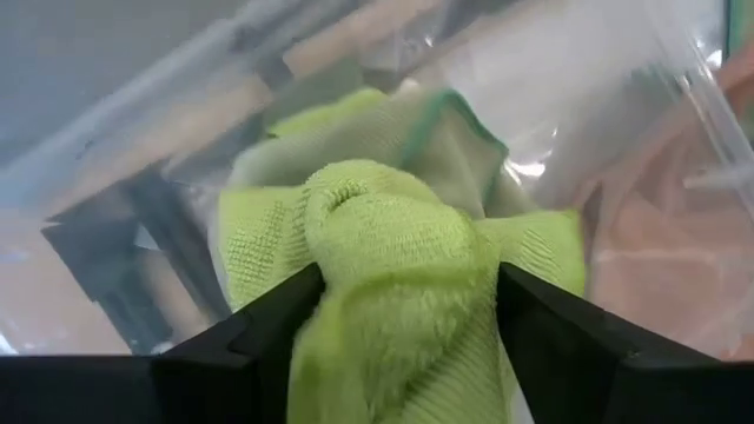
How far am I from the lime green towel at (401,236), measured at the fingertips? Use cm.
Approximately 2 cm.
